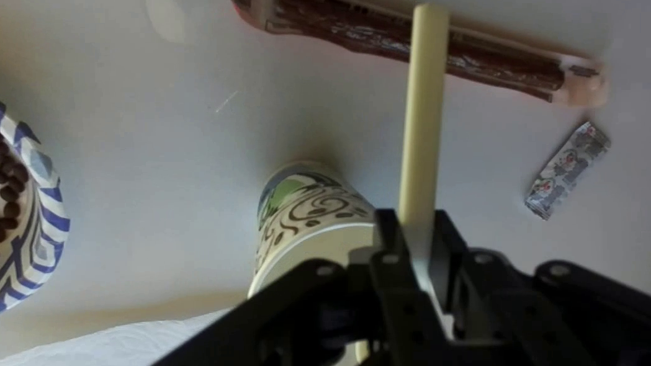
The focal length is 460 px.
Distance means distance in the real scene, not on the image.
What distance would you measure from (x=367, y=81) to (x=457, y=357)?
0.722ft

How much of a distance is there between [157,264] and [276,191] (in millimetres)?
108

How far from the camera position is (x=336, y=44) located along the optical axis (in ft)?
0.877

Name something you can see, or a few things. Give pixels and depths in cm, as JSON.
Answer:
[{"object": "coffee cup", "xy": [309, 212], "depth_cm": 20.2}, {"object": "white spoon", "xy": [425, 103], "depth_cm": 14.8}]

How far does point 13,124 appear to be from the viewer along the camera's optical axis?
0.223m

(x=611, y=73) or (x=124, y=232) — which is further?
(x=611, y=73)

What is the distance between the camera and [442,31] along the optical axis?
14.5 centimetres

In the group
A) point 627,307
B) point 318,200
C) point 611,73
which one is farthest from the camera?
point 611,73

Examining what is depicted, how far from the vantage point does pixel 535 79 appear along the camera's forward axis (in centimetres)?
28.7

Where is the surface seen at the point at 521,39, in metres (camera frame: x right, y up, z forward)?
(0.122, 0.090, 0.287)

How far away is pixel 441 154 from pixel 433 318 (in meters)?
0.229

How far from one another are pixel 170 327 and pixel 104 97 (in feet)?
0.537

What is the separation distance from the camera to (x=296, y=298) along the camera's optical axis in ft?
0.349

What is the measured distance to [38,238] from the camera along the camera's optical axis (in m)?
0.249

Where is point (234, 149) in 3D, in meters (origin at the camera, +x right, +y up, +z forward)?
(-0.056, 0.020, 0.281)

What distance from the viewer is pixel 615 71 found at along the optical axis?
12.22 inches

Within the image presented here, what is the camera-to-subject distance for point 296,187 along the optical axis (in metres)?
0.242
